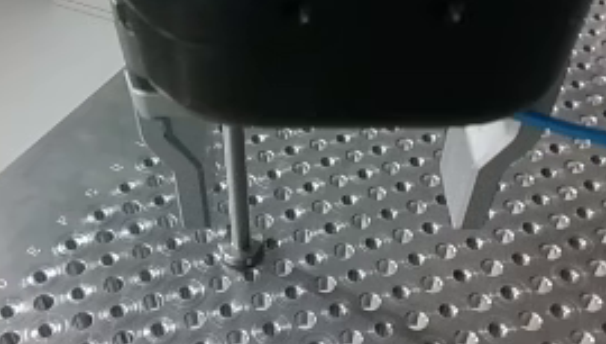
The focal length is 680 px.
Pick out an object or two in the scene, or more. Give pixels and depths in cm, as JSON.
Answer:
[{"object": "thin post", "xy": [236, 180], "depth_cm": 26.7}]

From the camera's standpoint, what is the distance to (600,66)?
40.9 cm

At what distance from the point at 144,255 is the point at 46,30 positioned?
5.053 feet

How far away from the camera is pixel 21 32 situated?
65.66 inches

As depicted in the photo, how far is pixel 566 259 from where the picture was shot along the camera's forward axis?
30.2cm

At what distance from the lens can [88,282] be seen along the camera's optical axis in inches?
11.35

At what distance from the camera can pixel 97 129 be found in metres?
0.361

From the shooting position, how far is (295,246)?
30.5 cm

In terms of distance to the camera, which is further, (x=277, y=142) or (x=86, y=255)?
(x=277, y=142)

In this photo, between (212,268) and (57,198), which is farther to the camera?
(57,198)

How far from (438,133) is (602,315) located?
0.123m

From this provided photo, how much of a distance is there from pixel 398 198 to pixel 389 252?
34mm

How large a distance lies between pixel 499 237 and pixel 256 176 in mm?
118

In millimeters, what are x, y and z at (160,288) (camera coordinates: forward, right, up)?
(287, -60, -49)

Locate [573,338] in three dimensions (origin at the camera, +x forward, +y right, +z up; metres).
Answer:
(0.274, 0.106, -0.066)

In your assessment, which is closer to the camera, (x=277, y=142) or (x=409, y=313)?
(x=409, y=313)

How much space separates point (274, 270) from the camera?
29.5 centimetres

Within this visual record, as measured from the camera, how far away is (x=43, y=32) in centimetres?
166.7
